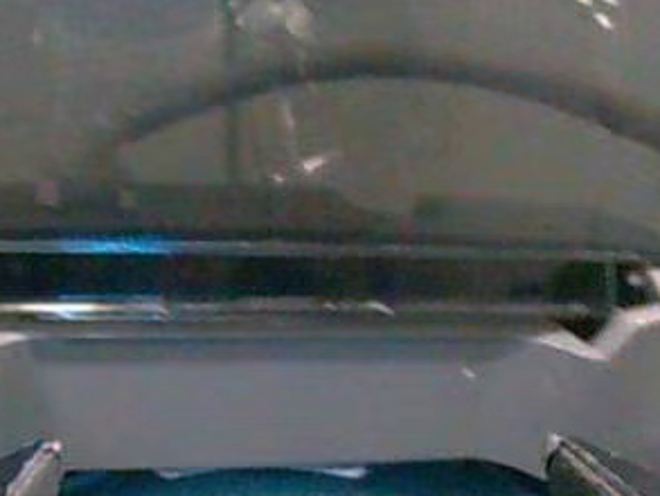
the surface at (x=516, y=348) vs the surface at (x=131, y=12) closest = the surface at (x=131, y=12)
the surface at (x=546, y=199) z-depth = 425mm
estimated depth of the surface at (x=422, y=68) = 388mm
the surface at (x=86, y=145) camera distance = 355mm
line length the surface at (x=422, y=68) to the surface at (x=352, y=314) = 102mm
